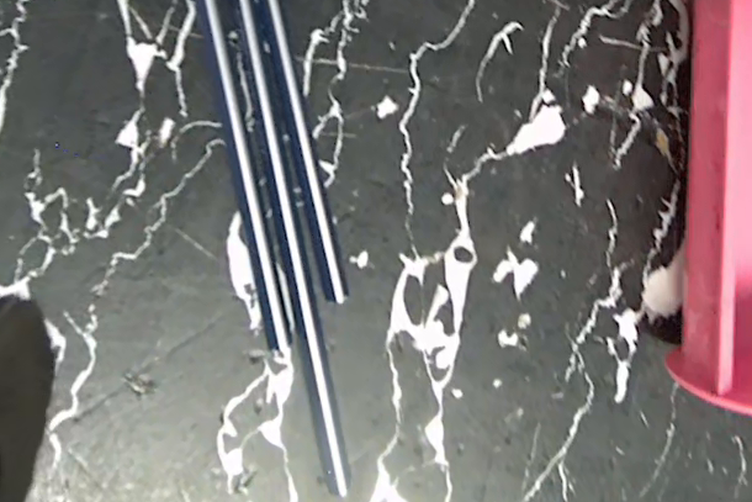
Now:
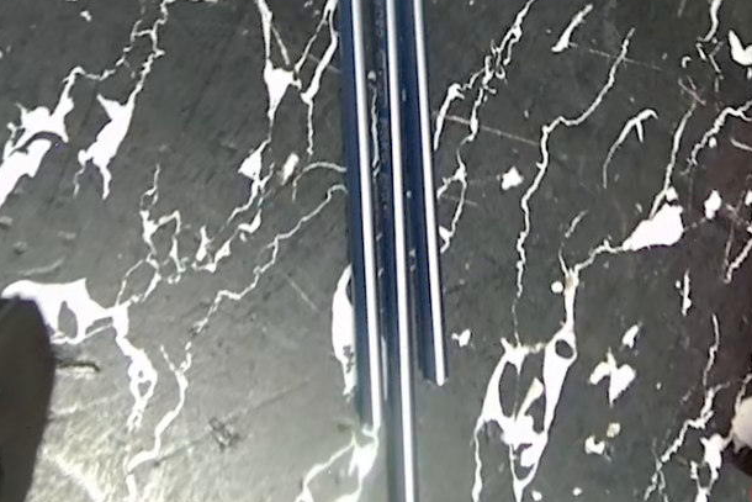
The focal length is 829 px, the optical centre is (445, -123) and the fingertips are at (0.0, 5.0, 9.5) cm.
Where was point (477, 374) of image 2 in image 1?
[380, 290]
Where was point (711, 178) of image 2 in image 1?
[586, 75]
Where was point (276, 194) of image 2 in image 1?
[156, 157]
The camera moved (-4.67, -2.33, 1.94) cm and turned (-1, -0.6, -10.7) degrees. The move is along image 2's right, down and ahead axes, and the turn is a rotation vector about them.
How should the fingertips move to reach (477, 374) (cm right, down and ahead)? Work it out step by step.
In image 1: (380, 290)
Lens distortion: small
Corrected for the turn = (380, 290) rotated by (1, 0.6, 10.7) degrees = (316, 253)
Parallax in x = 316 − 477 = -161 px
Pixels from centre = 316 − 445 = -129 px
Depth = (focal length × move right − pixels from centre × move ahead) / parallax = (829 × (-4.67) − (-129) × 1.94) / (-161) = (-3871.43 − (-250.26)) / (-161) = -3621.17 / (-161) = 22.5 cm
Right of the camera ≈ 0.9 cm
Down from the camera ≈ 12.6 cm
From the fingertips = (right, down, depth) − fingertips = (0.9, 12.6, 22.5) − (0.0, 5.0, 9.5) = (0.9, 7.6, 13.0) cm
Is that point where the fingertips would close? no
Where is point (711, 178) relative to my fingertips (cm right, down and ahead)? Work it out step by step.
In image 1: (586, 75)
Lens distortion: small
Corrected for the turn = (586, 75) rotated by (1, 0.6, 10.7) degrees = (556, 84)
Parallax in x = 556 − 711 = -155 px
Pixels from centre = 556 − 445 = 111 px
Depth = (focal length × move right − pixels from centre × move ahead) / parallax = (829 × (-4.67) − 111 × 1.94) / (-155) = (-3871.43 − 215.34) / (-155) = -4086.77 / (-155) = 26.4 cm
Right of the camera ≈ 8.5 cm
Down from the camera ≈ 8.9 cm
From the fingertips = (right, down, depth) − fingertips = (8.5, 8.9, 26.4) − (0.0, 5.0, 9.5) = (8.5, 3.9, 16.9) cm
Is that point where the fingertips would close? no
